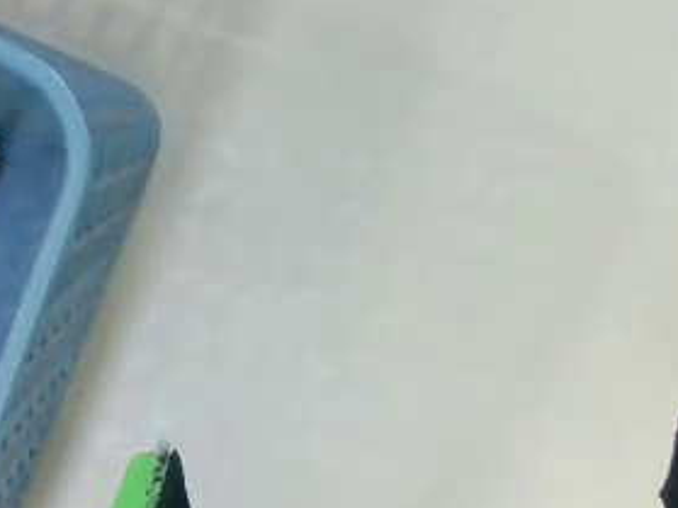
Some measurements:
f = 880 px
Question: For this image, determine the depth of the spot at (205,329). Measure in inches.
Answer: The spot at (205,329) sits about 12.1in away.

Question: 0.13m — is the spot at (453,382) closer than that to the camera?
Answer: No.

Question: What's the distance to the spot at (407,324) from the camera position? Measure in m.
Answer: The depth is 0.307m.

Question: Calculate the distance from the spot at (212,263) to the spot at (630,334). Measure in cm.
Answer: Roughly 15.2cm.

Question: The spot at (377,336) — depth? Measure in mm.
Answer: Roughly 308mm.

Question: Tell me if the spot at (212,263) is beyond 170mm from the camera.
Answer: Yes.

